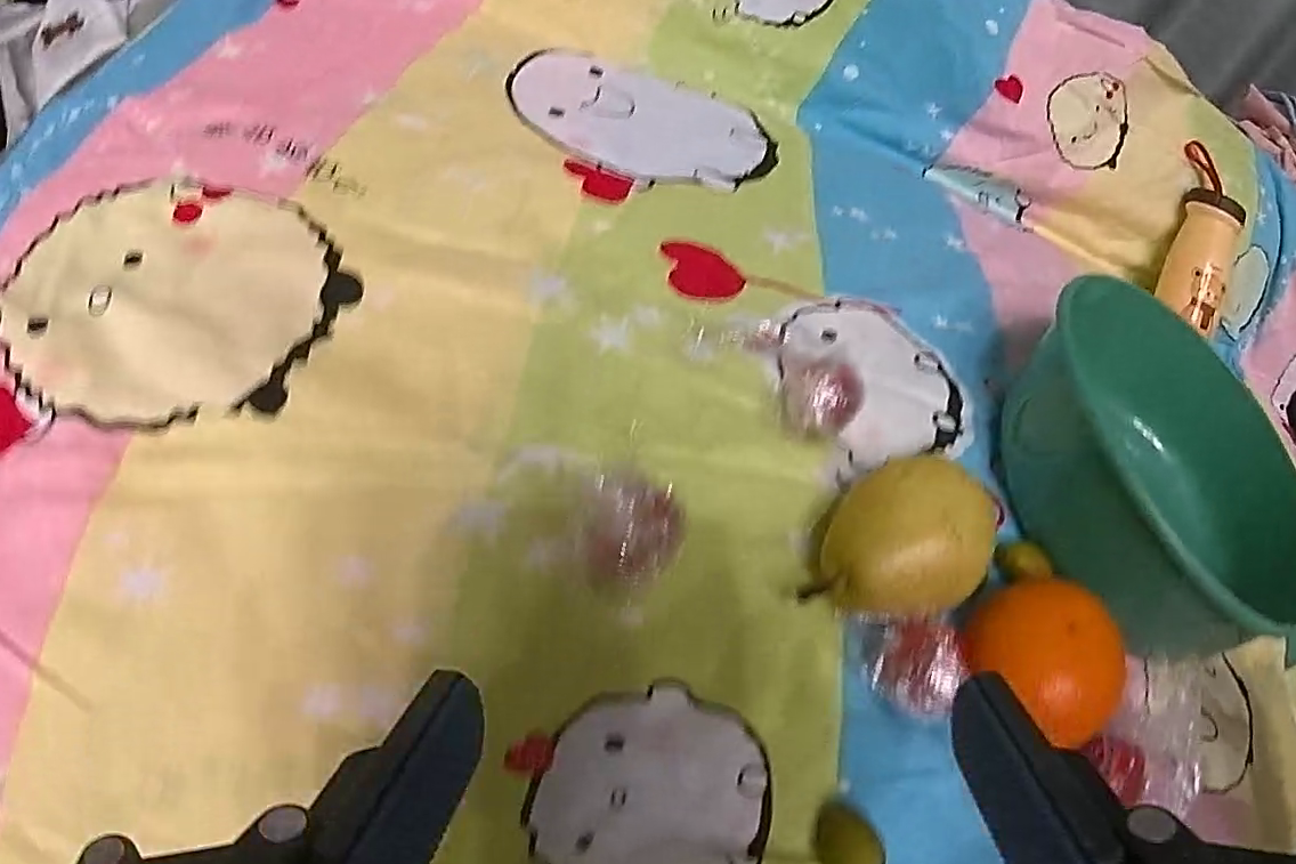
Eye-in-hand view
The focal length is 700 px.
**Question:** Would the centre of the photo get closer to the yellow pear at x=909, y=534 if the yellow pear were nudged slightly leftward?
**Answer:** yes

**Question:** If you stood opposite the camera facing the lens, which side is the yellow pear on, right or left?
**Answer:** left

